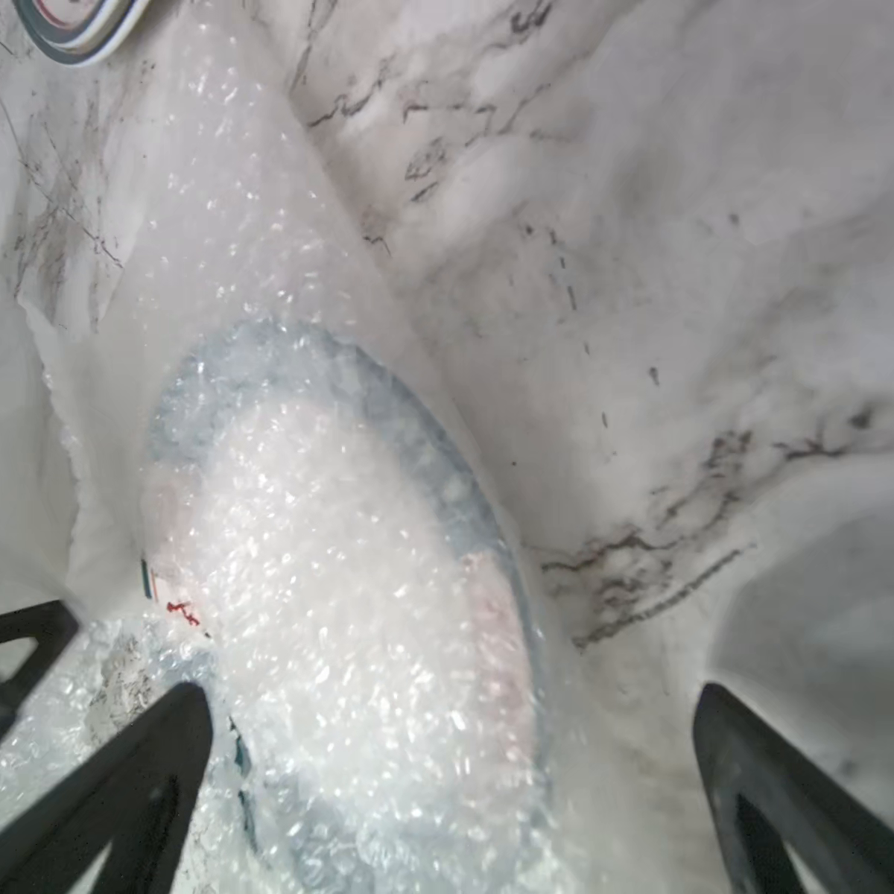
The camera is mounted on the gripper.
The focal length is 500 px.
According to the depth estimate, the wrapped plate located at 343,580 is 14 cm from the camera.
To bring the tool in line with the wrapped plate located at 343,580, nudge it left.
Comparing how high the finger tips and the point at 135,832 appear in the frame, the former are higher.
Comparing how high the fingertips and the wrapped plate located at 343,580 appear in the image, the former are lower.
